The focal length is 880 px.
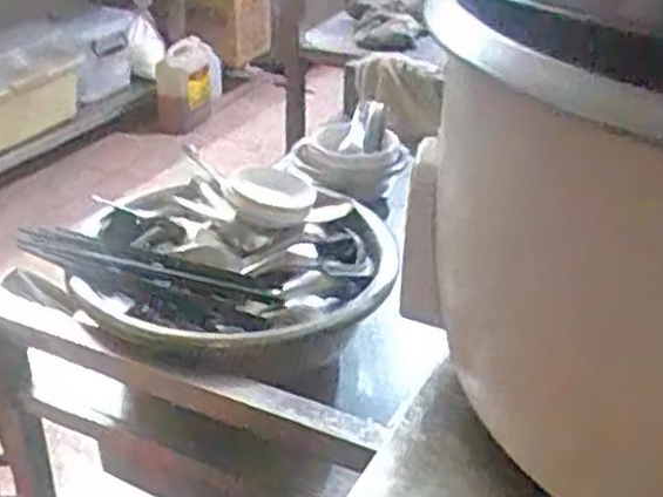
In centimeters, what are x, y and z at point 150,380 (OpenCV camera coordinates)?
(-15.5, 11.3, 74.4)

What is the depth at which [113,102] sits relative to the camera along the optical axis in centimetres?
278.5

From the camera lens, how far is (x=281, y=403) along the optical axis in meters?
0.684

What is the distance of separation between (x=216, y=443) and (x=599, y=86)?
1.573ft

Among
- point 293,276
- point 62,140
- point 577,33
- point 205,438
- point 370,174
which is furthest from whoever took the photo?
point 62,140

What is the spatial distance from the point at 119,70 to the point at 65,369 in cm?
220.8

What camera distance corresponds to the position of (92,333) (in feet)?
2.519

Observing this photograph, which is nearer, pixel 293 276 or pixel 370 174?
pixel 293 276

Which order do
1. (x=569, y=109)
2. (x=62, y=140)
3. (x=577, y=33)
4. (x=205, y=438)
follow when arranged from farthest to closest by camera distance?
(x=62, y=140) → (x=205, y=438) → (x=577, y=33) → (x=569, y=109)

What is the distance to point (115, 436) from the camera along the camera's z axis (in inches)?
31.24

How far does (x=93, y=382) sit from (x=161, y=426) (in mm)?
78

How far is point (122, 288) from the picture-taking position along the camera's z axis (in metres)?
0.802

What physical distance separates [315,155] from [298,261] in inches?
14.57

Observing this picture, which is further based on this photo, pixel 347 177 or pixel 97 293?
pixel 347 177

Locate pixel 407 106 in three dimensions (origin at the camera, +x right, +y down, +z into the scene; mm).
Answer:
(122, -229, 1415)

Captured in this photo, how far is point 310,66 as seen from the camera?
175.6 centimetres

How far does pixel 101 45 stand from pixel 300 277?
7.223 feet

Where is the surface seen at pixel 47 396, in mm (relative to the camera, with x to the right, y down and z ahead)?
(-267, 140, 814)

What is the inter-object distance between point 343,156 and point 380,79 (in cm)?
32.0

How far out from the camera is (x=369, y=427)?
2.175 feet

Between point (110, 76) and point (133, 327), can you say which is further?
point (110, 76)

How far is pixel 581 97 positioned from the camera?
1.253 feet

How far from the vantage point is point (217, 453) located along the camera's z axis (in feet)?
2.432
